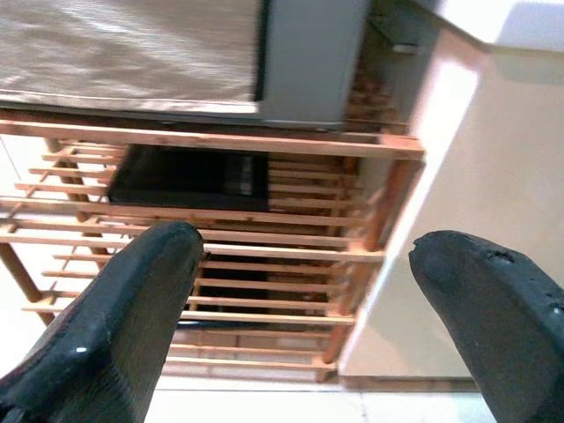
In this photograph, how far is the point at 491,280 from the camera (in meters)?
0.073

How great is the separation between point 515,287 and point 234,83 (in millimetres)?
348

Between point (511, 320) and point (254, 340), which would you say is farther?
point (254, 340)

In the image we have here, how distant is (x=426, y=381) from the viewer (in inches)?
32.61

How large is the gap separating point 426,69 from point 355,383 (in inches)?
27.96

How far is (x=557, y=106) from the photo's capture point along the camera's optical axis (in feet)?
1.133

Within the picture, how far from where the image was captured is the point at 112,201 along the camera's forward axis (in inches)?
23.62

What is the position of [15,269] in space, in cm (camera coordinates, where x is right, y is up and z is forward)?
(-47.8, -11.2, 64.4)

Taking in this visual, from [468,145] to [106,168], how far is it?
0.615 m

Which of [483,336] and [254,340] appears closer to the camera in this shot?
[483,336]

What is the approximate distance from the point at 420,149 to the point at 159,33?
0.988 ft

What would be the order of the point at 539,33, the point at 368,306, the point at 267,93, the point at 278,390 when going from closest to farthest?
the point at 539,33 < the point at 267,93 < the point at 368,306 < the point at 278,390

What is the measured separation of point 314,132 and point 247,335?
1.955 feet

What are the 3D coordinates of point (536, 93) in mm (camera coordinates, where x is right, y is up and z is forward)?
(243, 108, 336)

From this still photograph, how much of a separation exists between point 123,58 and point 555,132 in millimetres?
445

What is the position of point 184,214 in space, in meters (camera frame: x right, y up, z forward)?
(-0.153, -0.012, 0.573)

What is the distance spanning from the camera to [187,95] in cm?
37.8

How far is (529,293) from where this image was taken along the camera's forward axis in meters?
0.065

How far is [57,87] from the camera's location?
1.227 ft

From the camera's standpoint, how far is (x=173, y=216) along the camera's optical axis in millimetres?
580

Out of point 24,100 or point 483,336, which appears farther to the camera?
point 24,100

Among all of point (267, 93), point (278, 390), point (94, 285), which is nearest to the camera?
point (94, 285)

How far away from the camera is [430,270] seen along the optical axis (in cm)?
9.5
